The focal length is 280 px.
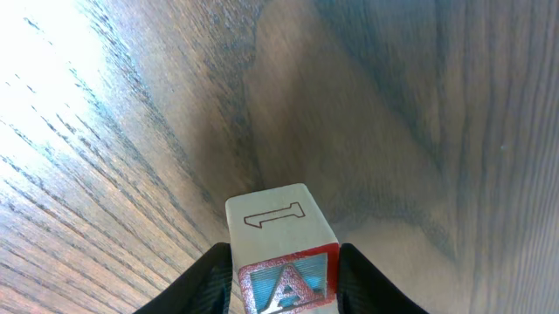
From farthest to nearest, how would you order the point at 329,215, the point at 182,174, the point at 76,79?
the point at 329,215, the point at 182,174, the point at 76,79

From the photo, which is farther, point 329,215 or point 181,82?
point 329,215

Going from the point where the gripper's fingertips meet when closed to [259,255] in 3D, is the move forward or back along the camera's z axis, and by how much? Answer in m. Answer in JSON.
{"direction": "back", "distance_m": 0.018}

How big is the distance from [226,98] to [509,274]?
0.761 ft

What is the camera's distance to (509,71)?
104mm

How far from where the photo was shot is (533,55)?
0.10 metres

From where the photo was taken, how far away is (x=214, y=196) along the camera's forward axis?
9.6 cm

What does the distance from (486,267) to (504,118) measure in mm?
116

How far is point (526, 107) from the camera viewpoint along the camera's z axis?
0.12 m

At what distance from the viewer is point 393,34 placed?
0.09 meters

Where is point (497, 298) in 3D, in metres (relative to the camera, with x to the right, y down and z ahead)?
(0.164, 0.107, 0.213)

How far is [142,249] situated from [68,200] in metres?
0.03

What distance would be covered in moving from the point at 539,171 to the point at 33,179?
210mm

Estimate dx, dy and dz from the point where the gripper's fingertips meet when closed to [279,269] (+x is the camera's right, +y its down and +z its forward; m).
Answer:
(0.000, -0.003, -0.018)

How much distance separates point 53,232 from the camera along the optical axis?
86 millimetres

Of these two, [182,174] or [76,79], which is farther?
[182,174]

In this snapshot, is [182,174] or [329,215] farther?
[329,215]

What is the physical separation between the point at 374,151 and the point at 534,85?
0.234 ft

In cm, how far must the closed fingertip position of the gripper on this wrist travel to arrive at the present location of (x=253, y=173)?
3.0

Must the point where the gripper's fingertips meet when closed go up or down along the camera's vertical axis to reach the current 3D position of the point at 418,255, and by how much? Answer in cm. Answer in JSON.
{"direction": "down", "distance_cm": 1.9}

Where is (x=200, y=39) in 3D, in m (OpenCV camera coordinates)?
(-0.021, -0.030, 0.071)

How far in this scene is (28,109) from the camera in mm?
69

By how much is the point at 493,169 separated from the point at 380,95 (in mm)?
80

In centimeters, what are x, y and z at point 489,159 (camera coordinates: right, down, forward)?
(9.4, 0.1, 12.7)

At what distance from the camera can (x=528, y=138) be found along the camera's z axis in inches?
5.00

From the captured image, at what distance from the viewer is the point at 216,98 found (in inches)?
3.14

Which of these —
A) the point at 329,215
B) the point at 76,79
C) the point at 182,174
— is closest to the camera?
the point at 76,79
